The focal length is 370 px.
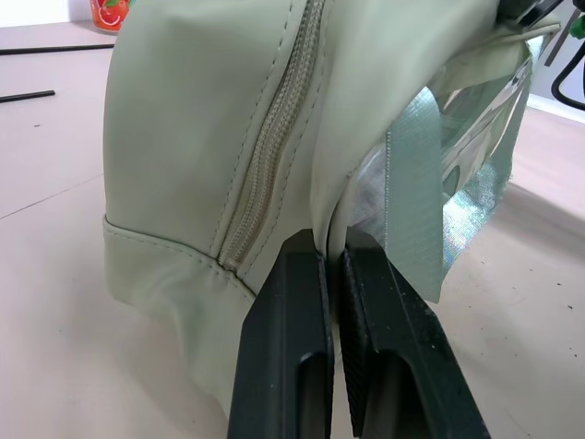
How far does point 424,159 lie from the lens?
0.106m

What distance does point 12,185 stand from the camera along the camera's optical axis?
0.249 m

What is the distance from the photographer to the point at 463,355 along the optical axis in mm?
187

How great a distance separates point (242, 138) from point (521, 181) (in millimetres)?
355

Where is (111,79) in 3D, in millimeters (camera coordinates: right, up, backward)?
(-56, 44, -112)

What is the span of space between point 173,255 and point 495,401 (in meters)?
0.161

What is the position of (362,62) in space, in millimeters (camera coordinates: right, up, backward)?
(16, 35, -81)

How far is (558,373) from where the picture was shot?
18.5 cm

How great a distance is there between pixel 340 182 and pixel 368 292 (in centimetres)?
2.4

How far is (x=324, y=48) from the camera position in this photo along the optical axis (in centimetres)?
8.8

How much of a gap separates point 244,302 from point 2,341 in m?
0.127

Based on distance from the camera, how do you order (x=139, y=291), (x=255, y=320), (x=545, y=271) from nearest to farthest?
(x=255, y=320) → (x=139, y=291) → (x=545, y=271)

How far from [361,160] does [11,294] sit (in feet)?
0.635

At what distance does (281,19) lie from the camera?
90 millimetres

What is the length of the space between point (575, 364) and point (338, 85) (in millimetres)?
208

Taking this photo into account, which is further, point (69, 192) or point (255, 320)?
point (69, 192)

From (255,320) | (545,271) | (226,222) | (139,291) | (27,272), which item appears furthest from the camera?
(545,271)

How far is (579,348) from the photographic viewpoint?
7.87 inches

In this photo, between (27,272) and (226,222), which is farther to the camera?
(27,272)

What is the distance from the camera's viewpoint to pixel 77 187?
10.08 inches

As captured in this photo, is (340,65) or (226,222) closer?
(340,65)

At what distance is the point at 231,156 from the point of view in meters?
0.107

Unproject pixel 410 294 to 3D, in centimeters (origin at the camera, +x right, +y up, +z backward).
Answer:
(2.2, -1.4, -6.8)
